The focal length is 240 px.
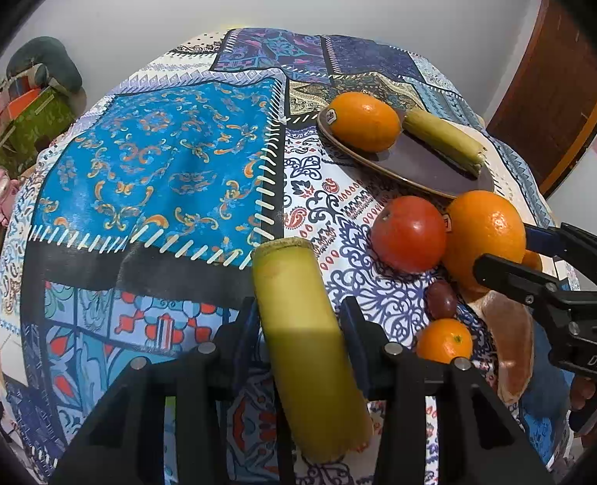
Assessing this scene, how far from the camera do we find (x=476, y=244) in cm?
10.6

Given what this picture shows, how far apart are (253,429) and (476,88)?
2.250m

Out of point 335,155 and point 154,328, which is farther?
point 335,155

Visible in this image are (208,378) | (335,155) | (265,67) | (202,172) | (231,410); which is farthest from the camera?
(265,67)

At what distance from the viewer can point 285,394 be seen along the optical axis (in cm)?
8.6

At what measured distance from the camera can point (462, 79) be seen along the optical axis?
113.5 centimetres

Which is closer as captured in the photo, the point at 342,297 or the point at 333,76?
the point at 342,297

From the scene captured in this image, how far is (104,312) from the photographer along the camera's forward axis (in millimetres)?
97

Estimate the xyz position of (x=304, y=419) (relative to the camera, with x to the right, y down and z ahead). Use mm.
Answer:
(2, 72, 78)

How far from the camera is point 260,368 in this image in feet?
0.345

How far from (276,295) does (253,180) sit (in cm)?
9.4

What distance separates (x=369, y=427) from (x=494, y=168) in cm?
34.1

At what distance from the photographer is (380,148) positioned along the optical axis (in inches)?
7.01

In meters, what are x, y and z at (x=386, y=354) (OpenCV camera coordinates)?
(0.030, 0.038, 0.071)

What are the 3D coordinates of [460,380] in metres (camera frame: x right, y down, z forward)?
(0.052, 0.044, 0.054)

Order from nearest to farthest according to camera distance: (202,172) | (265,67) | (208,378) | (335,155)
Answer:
(208,378)
(202,172)
(335,155)
(265,67)

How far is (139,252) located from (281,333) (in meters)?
0.092

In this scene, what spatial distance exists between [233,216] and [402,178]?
116mm

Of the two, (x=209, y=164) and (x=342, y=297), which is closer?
(x=342, y=297)

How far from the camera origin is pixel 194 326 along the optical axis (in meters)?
0.106

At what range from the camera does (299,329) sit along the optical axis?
93 millimetres

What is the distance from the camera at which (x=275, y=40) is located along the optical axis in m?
0.346

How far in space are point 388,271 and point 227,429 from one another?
0.128 meters
